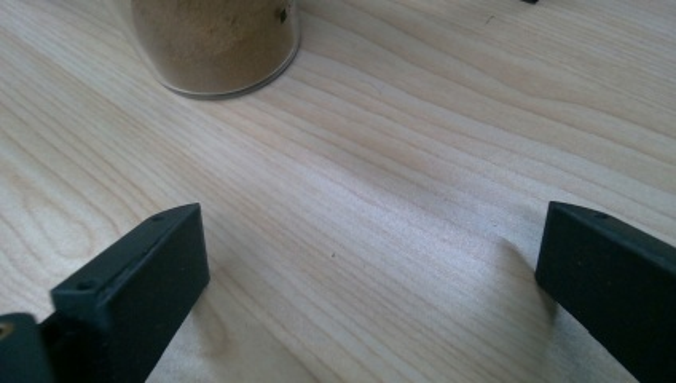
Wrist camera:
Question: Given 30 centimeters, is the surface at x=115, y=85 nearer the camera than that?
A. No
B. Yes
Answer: B. Yes

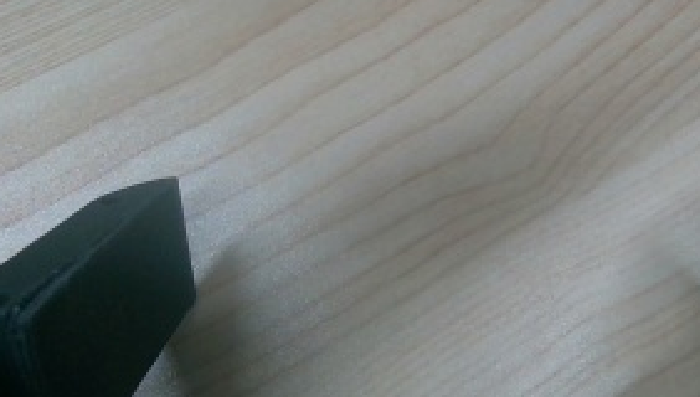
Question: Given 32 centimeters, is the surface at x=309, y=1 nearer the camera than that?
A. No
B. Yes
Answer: B. Yes

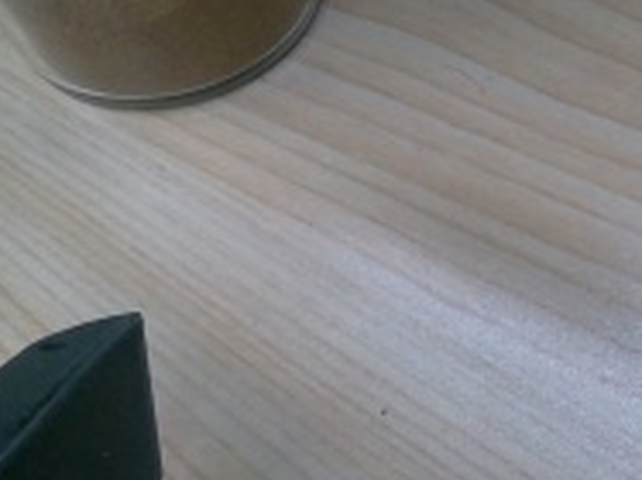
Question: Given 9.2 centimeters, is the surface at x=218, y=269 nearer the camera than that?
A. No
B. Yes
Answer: A. No

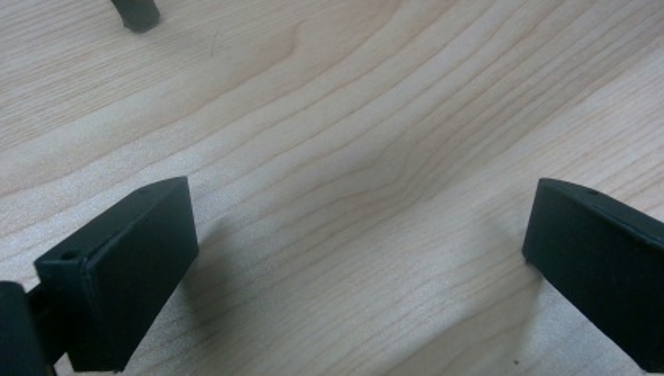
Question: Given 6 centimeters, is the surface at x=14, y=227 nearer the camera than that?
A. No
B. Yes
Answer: A. No

